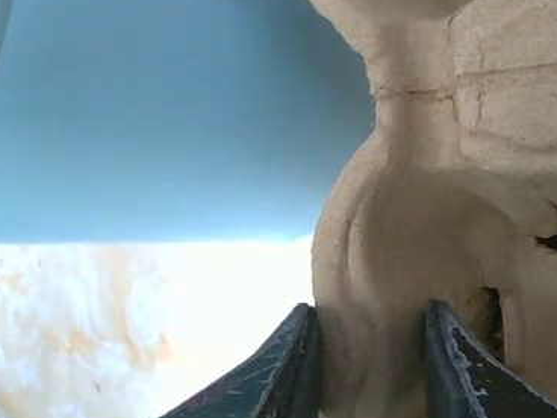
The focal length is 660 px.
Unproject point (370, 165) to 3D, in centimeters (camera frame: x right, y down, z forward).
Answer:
(1.9, -0.9, 13.2)

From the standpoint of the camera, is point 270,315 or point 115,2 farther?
point 270,315

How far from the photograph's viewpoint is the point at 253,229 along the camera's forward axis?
0.212 metres

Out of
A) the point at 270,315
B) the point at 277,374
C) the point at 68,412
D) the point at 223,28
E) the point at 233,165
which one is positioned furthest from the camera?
the point at 68,412

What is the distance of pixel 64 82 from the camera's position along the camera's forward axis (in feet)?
0.418

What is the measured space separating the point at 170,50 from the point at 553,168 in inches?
3.26

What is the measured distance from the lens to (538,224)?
14.8 centimetres

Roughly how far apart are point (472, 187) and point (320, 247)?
3.7 centimetres

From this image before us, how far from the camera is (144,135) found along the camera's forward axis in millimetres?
147

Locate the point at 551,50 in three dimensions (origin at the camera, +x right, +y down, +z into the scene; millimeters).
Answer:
(55, -32, 125)

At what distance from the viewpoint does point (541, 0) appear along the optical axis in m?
0.125

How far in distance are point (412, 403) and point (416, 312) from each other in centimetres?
1.9

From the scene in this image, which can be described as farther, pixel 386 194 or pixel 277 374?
pixel 386 194

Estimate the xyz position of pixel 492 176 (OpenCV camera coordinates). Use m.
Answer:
(0.045, -0.007, 0.133)

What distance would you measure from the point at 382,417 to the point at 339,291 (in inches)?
1.08

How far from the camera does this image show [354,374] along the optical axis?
0.130m

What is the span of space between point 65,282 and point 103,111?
0.643 ft

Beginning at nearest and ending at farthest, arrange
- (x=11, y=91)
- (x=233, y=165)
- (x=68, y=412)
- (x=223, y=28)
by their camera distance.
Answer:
(x=11, y=91), (x=223, y=28), (x=233, y=165), (x=68, y=412)

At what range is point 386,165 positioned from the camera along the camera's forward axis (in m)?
0.132

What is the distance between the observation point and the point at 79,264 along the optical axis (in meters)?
0.310

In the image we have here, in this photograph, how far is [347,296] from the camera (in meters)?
0.131

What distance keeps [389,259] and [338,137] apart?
0.231 feet

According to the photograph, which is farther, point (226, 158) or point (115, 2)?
point (226, 158)
